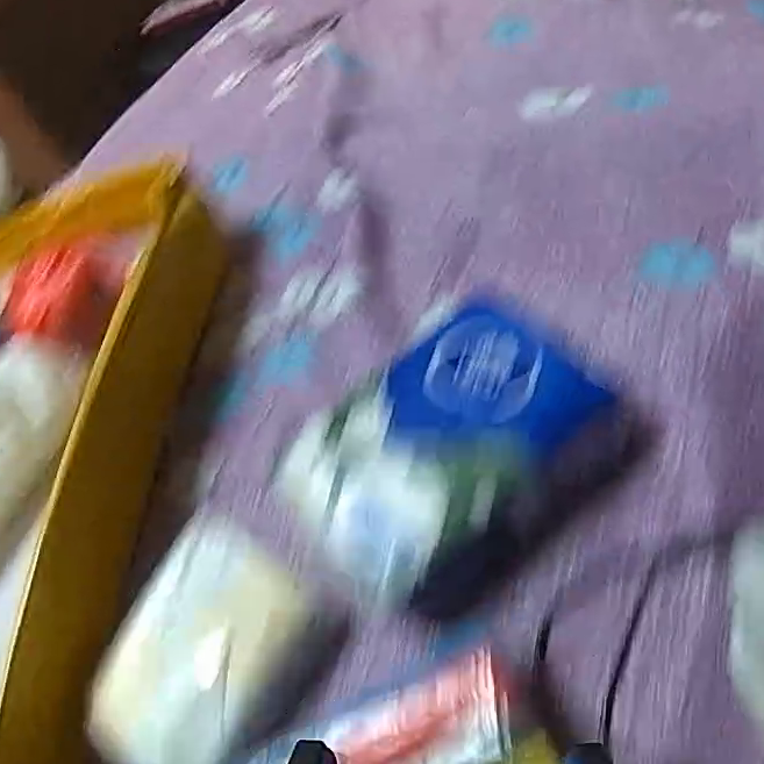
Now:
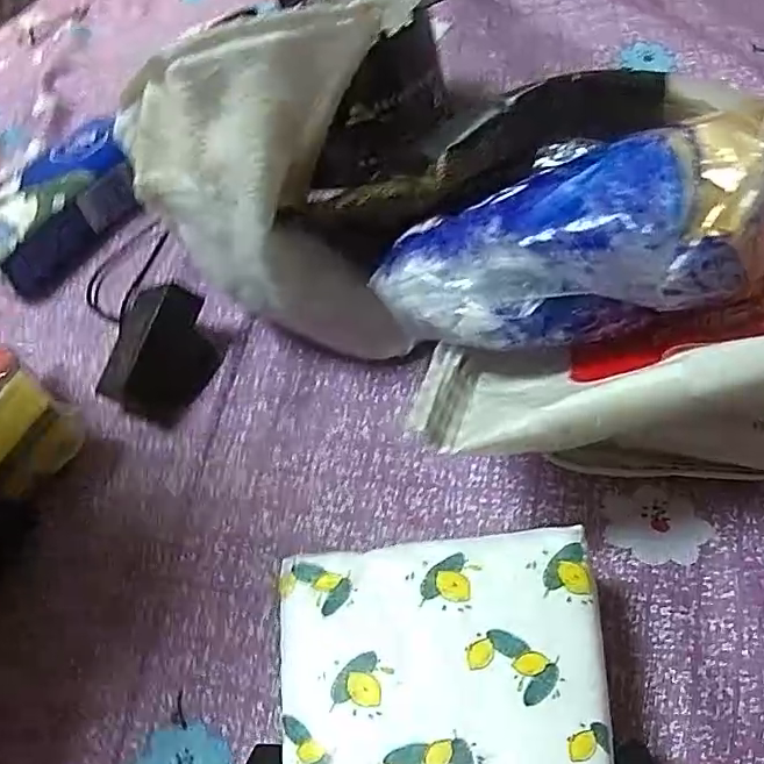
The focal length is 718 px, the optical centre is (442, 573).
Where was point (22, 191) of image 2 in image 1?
[399, 446]
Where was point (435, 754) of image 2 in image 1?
out of view
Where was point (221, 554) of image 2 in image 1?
out of view
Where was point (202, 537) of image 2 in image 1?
out of view
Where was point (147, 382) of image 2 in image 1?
out of view
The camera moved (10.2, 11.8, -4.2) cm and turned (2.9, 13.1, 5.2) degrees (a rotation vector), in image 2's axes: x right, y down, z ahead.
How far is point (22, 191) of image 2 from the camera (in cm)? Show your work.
Match in image 1: (399, 446)
Lens distortion: too large to triangulate
Depth ≈ 19.6 cm
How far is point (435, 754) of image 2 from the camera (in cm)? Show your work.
Match in image 1: out of view, so can't triangulate
Depth ≈ 10.6 cm
